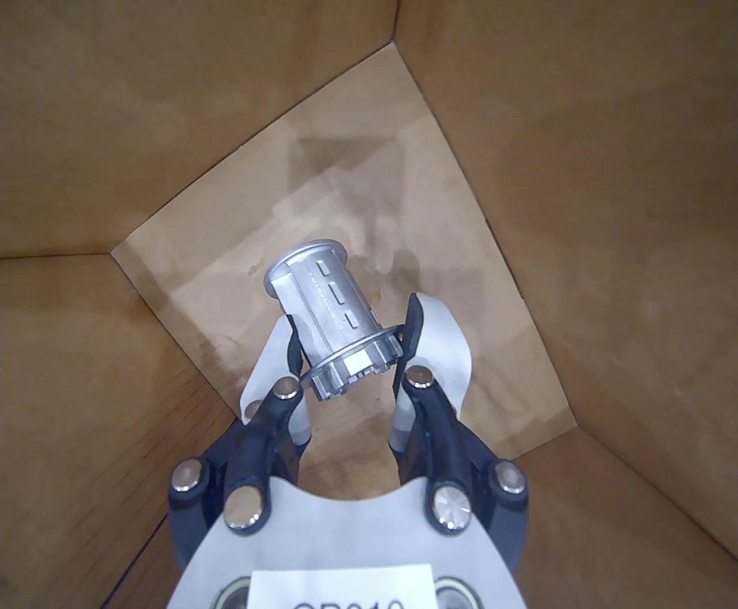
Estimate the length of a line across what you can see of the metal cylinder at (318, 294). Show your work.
True span: about 5.9 cm
Opposite edges: (294, 248), (362, 376)
Apparent span = sqrt((362 - 294)^2 + (376 - 248)^2) = 145 px
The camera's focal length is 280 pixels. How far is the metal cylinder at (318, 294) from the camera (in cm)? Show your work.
Depth = focal length * true span / apparent span = 280 * 5.9 / 145 = 11.4 cm
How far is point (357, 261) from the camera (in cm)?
19.0
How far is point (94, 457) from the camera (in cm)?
11.8
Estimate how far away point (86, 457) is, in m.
0.12
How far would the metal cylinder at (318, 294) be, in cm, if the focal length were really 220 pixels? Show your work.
Depth = focal length * true span / apparent span = 220 * 5.9 / 145 = 9.0 cm
